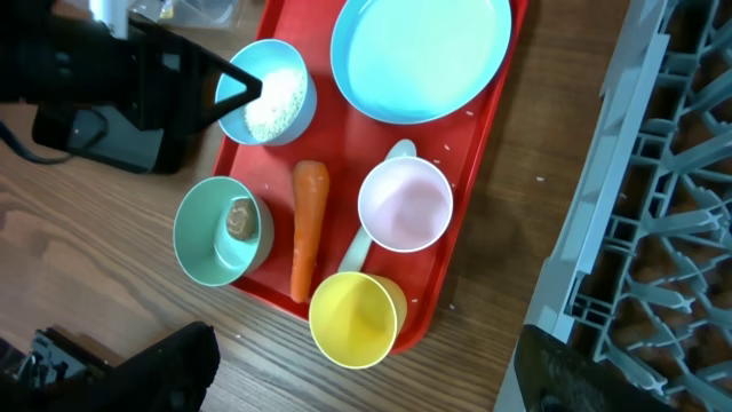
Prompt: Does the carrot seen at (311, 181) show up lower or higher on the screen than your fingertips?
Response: Higher.

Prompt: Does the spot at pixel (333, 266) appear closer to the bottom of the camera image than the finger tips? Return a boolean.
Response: False.

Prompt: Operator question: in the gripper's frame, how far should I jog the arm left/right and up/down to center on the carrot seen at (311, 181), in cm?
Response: 5.3 cm left / 6.3 cm down.

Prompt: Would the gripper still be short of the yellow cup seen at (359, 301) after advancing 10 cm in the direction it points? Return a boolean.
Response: True

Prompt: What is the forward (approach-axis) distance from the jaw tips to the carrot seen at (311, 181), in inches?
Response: 11.0 in.

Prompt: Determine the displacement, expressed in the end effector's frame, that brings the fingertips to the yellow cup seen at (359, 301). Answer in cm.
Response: 0.4 cm left / 16.6 cm down / 22.1 cm forward.

